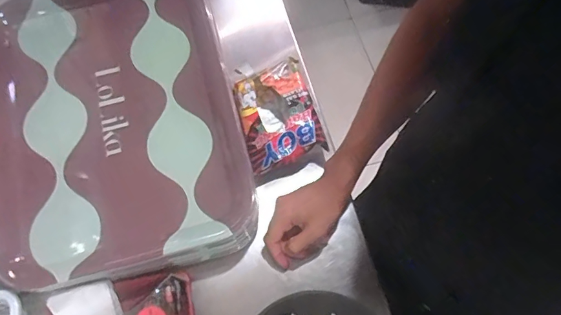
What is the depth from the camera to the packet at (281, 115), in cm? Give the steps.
Edge pixels: (260, 71), (292, 162)
Actual size across the view: about 13.9 cm
Apparent size = sqrt((292 - 260)^2 + (162 - 71)^2) = 96 px
Focal length: about 430 px
Distance from the camera = focal length * actual size / apparent size = 430 * 13.9 / 96 = 62.3 cm
